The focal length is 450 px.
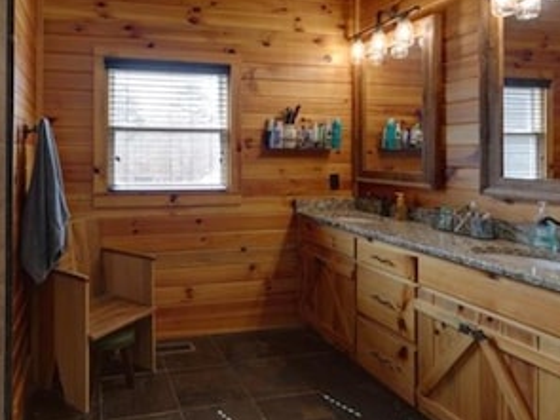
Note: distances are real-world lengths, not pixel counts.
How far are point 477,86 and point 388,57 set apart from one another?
776mm

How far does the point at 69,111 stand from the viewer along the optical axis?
2.82m

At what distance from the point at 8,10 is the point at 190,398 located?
7.33ft

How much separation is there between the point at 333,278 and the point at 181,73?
71.0 inches

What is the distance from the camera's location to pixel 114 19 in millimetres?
2858

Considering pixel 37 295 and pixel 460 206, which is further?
pixel 460 206

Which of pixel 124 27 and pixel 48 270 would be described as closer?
pixel 48 270

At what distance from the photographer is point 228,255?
347 centimetres

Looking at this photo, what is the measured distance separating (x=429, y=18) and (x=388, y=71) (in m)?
0.48

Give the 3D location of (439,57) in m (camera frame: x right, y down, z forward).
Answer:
(0.97, -1.01, 3.07)

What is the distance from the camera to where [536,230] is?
99.8 inches

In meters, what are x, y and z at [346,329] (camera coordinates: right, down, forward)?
(0.35, 0.72, 3.15)

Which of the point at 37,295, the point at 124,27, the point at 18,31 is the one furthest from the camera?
the point at 124,27

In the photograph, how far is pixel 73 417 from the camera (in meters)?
2.28

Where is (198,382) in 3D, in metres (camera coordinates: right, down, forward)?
(-0.53, 0.99, 2.75)

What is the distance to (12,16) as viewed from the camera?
5.84 ft

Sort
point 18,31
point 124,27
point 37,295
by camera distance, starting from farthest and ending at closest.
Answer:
point 124,27 → point 37,295 → point 18,31

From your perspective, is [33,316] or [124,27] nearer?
[33,316]

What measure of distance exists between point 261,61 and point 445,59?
48.5 inches

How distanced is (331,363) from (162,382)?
1086 mm

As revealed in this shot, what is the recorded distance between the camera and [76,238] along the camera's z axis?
8.78 ft

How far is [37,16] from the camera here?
101 inches

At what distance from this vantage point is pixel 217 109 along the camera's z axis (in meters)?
3.33
